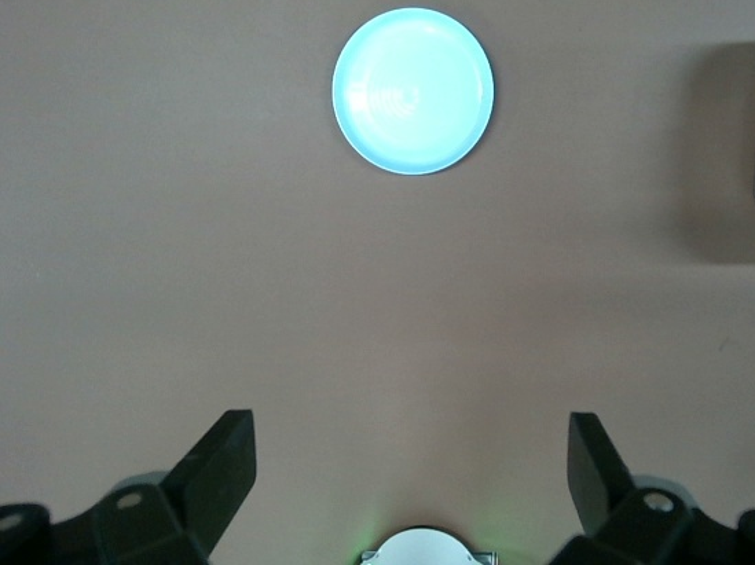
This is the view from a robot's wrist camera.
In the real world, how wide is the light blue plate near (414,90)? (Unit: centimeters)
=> Around 18.7 centimeters across.
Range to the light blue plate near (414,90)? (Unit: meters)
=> Looks like 0.626 meters.
